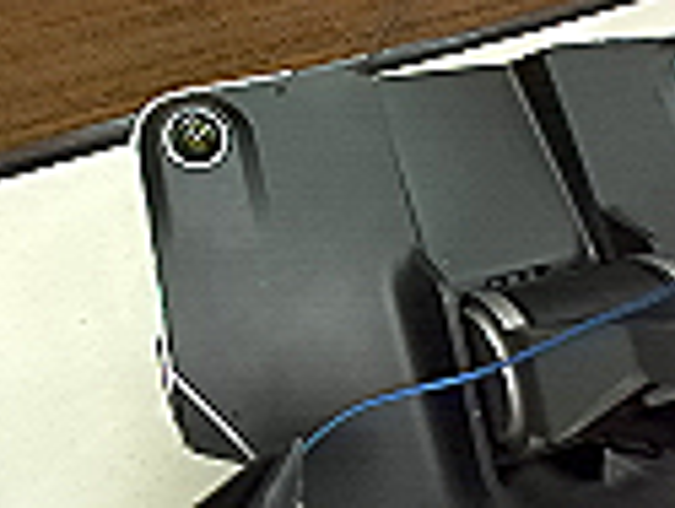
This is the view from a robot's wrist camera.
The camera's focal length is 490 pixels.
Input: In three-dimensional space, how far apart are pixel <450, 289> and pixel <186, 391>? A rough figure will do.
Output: 23 centimetres
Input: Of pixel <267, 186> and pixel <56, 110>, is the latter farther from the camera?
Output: yes
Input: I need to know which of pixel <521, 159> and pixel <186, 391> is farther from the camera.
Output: pixel <521, 159>
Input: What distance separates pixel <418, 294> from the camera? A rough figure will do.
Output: 43 centimetres
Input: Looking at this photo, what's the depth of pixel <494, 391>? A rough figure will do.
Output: 35 centimetres
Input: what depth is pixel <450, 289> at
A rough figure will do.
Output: 39 centimetres
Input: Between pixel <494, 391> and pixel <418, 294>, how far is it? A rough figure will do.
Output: 11 centimetres
